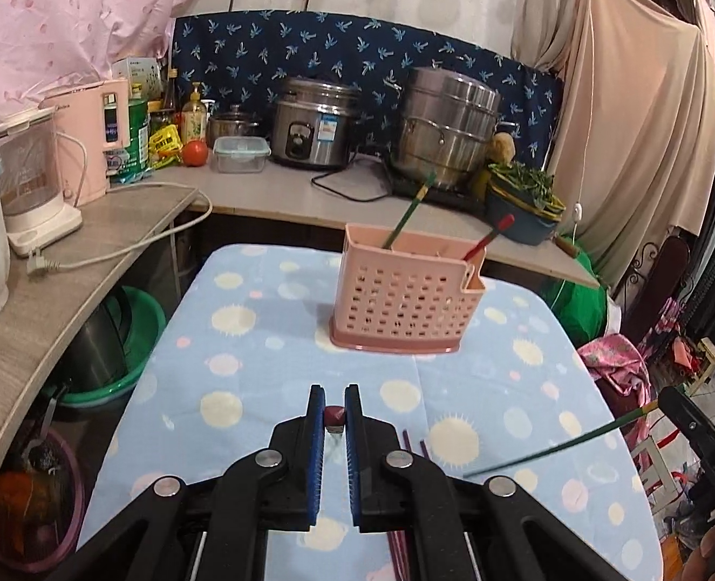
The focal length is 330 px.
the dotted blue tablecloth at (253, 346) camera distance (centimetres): 39.5
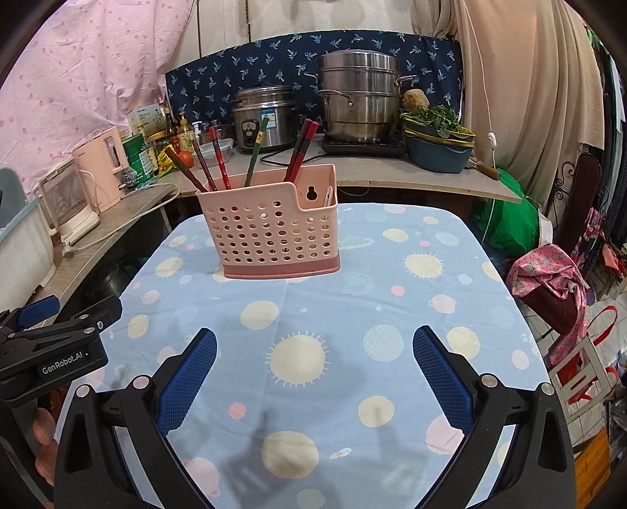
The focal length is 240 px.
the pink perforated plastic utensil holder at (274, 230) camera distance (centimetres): 31.6
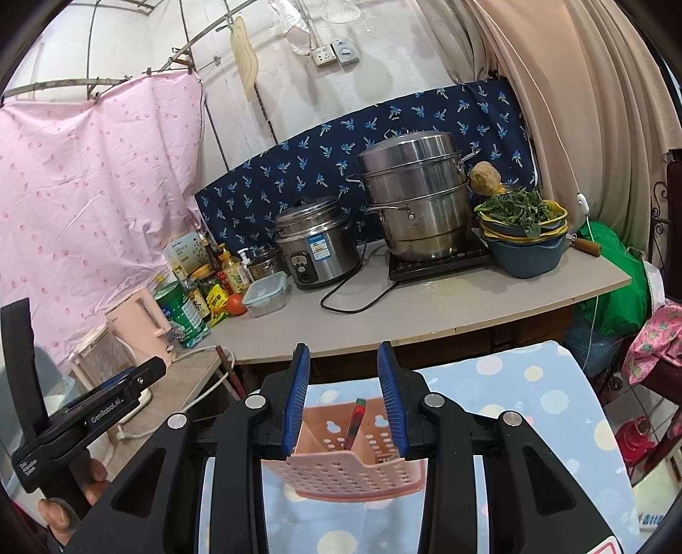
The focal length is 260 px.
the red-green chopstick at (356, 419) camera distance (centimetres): 17.5
